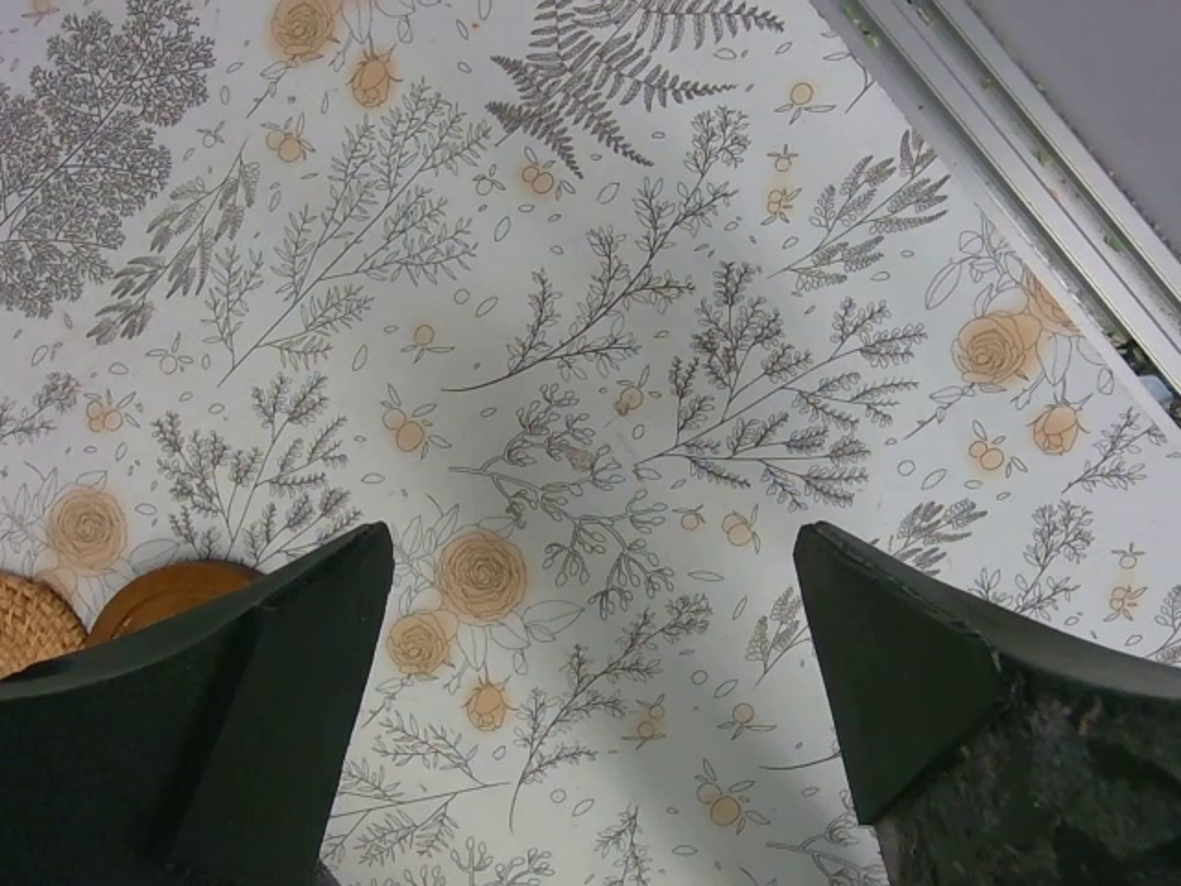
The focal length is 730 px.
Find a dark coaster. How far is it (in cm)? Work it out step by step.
Pixel: (176, 591)
Edges: (97, 619), (238, 563)
Apparent span = sqrt((238 - 97)^2 + (619 - 563)^2) = 152 px
Actual span: about 6.8 cm
Distance from the camera = focal length * actual span / apparent span = 730 * 6.8 / 152 = 32.7 cm
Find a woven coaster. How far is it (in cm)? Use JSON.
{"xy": [26, 621], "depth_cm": 32.1}
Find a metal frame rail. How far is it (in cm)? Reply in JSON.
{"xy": [1034, 130], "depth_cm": 27.5}
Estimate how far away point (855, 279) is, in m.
0.280
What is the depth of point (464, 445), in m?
0.300
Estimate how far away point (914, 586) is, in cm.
10.7
